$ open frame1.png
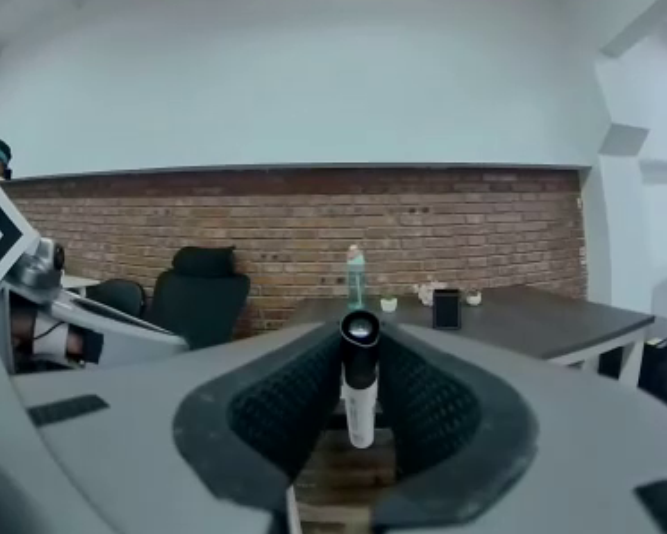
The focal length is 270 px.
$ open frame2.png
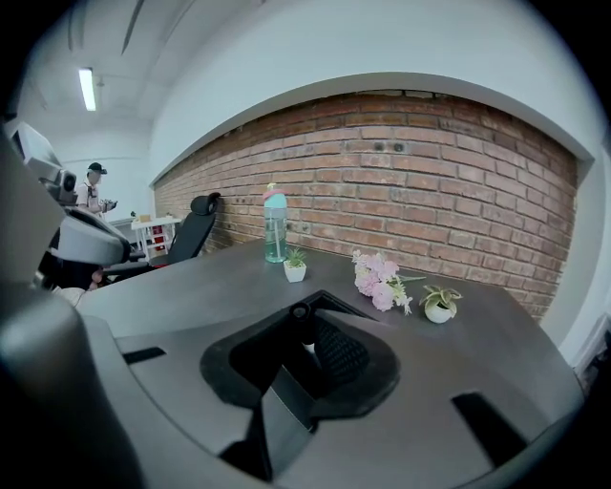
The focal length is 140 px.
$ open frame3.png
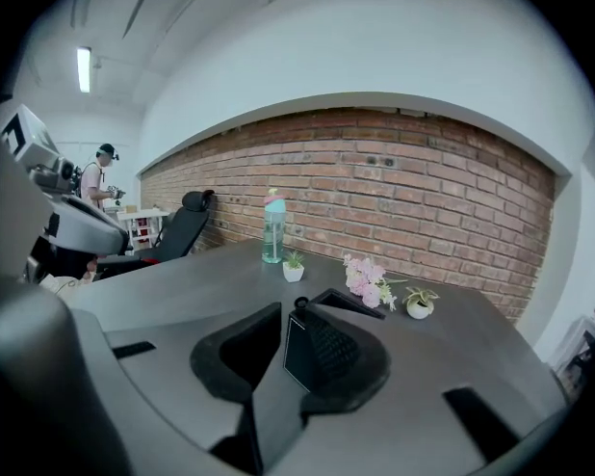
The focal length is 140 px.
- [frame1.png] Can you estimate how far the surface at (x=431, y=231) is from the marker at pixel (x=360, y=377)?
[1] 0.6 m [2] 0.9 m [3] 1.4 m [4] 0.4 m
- 3
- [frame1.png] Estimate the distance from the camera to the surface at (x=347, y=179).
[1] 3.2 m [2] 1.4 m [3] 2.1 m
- 2
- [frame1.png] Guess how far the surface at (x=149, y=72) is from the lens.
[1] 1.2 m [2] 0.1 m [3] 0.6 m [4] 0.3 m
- 1
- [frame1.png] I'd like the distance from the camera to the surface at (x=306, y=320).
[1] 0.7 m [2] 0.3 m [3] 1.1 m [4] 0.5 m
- 3
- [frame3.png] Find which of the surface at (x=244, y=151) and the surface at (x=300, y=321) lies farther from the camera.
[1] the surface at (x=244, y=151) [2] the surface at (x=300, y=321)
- 1
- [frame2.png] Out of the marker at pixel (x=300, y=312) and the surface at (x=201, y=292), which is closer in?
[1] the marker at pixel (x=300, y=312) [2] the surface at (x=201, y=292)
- 1
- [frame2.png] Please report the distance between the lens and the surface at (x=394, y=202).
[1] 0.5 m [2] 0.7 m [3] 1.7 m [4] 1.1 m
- 1
